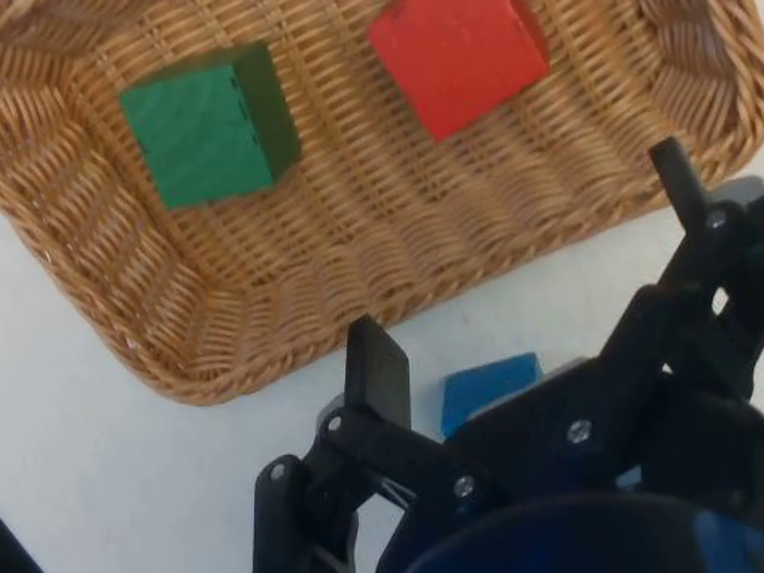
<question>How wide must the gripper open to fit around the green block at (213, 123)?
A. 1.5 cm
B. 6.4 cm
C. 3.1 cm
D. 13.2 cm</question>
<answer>B.</answer>
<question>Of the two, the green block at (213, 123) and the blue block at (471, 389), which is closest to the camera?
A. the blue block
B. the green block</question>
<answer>B.</answer>
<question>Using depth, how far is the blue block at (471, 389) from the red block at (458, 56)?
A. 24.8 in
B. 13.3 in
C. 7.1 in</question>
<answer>C.</answer>
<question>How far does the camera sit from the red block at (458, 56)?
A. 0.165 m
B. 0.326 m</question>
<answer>B.</answer>
